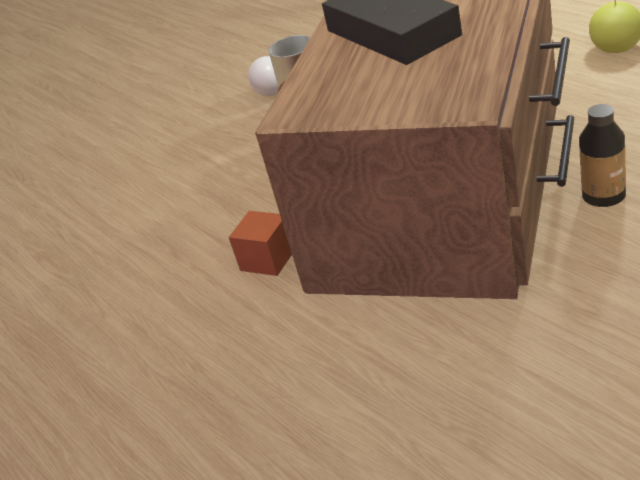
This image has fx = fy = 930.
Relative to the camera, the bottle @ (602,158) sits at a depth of one hundred twelve centimetres.
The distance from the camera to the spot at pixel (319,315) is one hundred twelve centimetres.
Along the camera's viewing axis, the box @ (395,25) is one hundred seven centimetres out.
